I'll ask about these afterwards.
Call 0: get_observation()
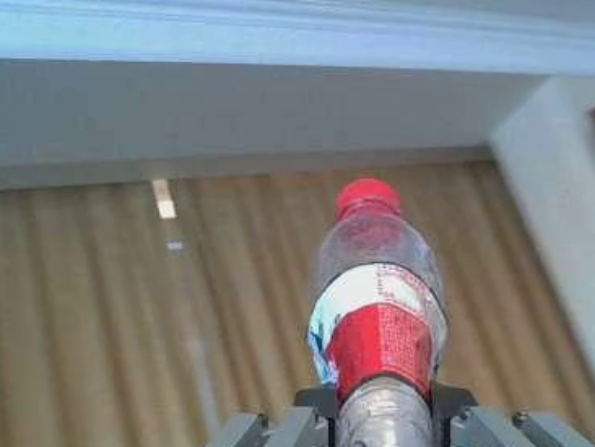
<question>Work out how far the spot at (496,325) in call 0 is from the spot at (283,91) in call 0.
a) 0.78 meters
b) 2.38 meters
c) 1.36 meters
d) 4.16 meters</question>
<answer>c</answer>
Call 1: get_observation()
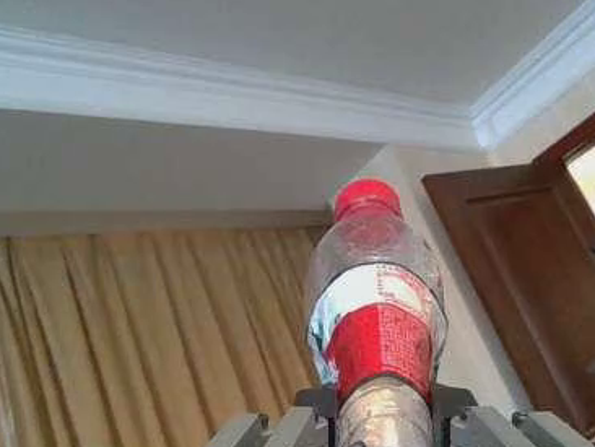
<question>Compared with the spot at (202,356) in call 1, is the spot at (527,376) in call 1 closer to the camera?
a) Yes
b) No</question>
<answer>a</answer>
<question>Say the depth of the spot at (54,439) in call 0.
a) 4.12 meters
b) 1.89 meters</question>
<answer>b</answer>
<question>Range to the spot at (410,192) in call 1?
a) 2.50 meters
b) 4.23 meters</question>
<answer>a</answer>
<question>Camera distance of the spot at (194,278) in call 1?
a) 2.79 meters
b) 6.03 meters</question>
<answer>a</answer>
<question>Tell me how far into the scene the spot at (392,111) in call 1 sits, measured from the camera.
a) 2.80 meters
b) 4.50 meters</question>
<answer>a</answer>
